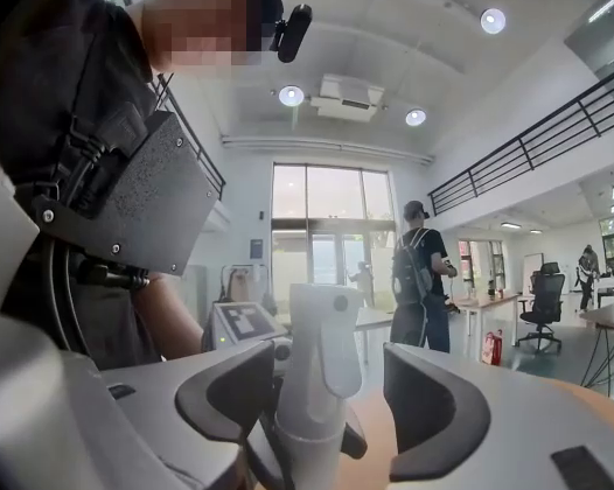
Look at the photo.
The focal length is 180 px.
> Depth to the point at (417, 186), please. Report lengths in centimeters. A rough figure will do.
~617 centimeters
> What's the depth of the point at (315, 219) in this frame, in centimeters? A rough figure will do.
~592 centimeters
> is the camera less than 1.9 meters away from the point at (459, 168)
no
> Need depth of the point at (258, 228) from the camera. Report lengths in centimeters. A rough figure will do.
~538 centimeters
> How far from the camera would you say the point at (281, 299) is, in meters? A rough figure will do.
~5.33 meters
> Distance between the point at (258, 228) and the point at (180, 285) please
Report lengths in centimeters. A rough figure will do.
~276 centimeters
